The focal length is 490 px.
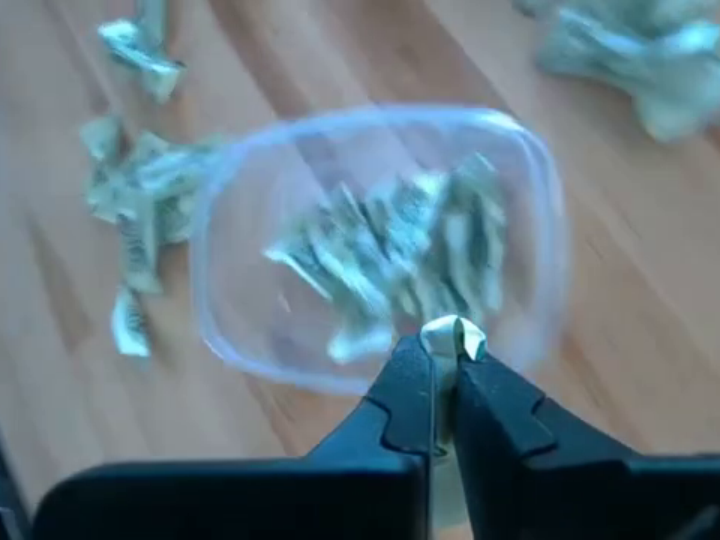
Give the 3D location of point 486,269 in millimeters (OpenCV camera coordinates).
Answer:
(50, 0, 189)

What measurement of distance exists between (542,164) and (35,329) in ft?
1.126

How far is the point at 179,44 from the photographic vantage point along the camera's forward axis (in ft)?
0.930

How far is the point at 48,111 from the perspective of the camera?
1.123 ft

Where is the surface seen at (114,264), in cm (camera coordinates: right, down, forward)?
(-14.8, -0.3, 30.8)

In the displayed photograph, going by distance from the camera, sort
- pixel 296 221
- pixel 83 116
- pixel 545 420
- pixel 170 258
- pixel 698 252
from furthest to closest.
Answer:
pixel 83 116, pixel 170 258, pixel 296 221, pixel 698 252, pixel 545 420

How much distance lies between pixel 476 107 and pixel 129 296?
0.222 m

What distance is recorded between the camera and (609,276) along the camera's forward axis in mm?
174

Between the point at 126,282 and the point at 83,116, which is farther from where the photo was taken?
the point at 83,116

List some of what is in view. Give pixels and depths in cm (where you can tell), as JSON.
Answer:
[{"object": "packet", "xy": [450, 341], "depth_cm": 10.1}, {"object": "clear container", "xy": [234, 203]}]

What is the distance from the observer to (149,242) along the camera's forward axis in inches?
10.89

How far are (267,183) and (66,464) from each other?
0.774ft

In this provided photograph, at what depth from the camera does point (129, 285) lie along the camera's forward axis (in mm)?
295

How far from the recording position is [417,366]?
3.47 inches

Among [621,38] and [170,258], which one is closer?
[621,38]

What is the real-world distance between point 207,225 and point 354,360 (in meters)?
0.114

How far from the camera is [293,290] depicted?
0.243 meters

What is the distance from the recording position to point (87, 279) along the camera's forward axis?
32.1 cm
